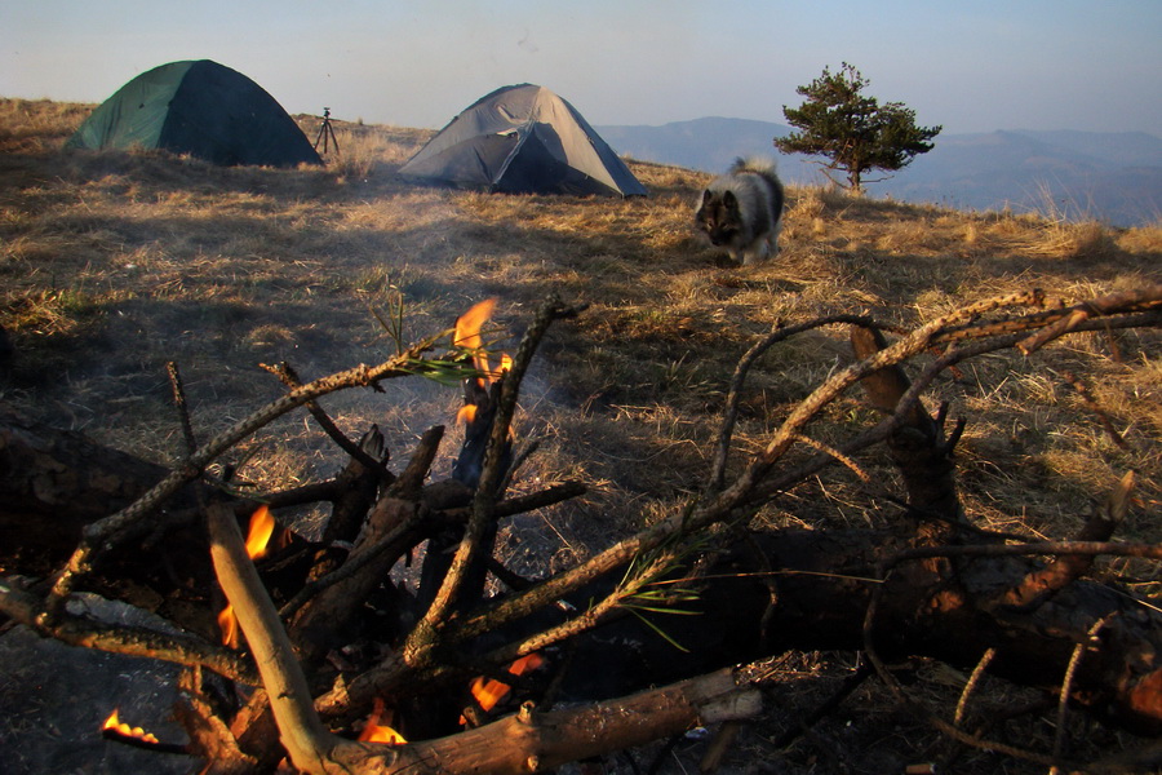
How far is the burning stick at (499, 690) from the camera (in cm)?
133.9
